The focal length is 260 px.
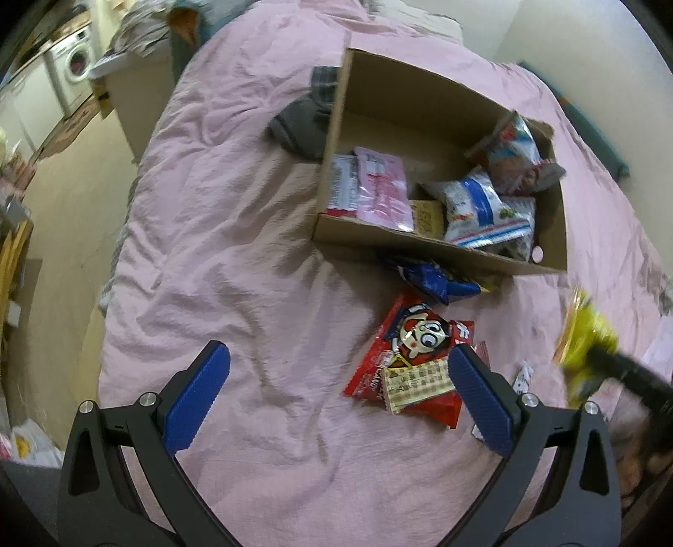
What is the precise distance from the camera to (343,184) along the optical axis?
0.807 ft

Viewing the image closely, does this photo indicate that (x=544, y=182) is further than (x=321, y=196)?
Yes

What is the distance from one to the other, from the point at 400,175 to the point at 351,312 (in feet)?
0.532

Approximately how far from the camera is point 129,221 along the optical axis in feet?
0.747

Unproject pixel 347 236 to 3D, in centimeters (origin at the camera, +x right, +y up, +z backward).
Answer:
(0.7, 2.8, -21.3)

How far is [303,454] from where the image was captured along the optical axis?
0.164m

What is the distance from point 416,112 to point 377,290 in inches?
8.56

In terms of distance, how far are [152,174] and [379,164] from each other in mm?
269

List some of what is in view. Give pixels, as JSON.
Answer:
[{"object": "box", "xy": [425, 248]}]

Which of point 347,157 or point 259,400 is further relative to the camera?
point 347,157

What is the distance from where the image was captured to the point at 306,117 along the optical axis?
11.36 inches

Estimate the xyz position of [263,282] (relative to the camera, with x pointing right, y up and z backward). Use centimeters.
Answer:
(-6.4, -1.0, -21.4)

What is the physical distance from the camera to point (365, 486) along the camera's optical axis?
156 millimetres

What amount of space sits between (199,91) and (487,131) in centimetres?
39.5

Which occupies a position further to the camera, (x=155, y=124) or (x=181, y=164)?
(x=155, y=124)

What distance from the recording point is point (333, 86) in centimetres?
33.7

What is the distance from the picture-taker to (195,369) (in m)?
0.079

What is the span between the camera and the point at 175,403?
0.060 metres
